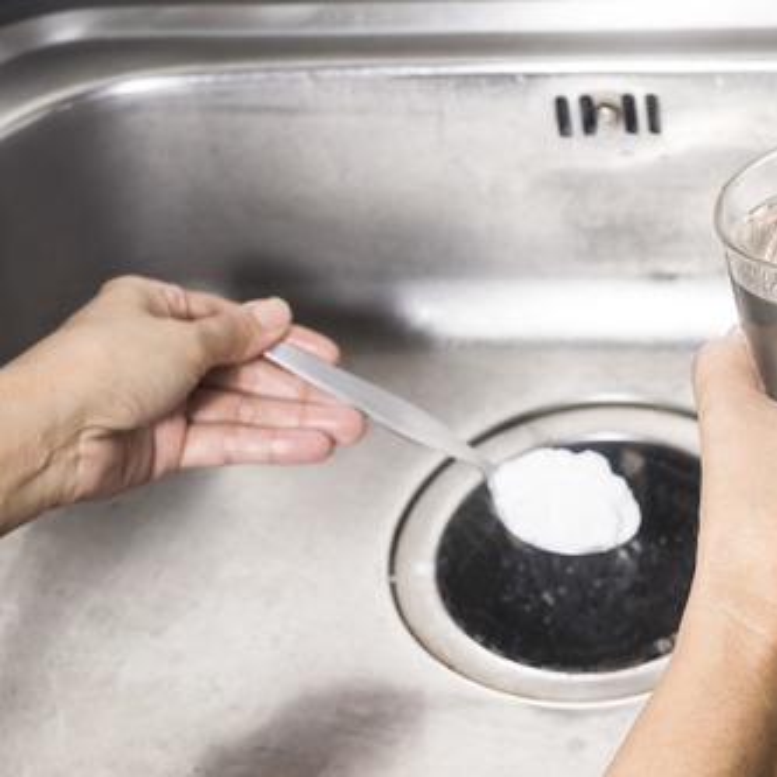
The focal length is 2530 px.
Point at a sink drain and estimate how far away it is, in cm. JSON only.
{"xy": [549, 591], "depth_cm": 89.3}
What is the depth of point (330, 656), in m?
0.876
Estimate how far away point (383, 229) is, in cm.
100.3
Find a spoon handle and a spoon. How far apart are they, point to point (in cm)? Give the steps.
Spoon handle: at (376, 404), depth ≈ 92.1 cm
Spoon: at (516, 484), depth ≈ 91.6 cm
Gap in the image plane ≈ 5.9 cm
Depth gap = 92.1 − 91.6 = 0.5 cm
Total distance = √(gap in the image plane² + depth gap²) = √(5.9² + 0.5²) = 5.9 cm
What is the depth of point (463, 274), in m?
1.011
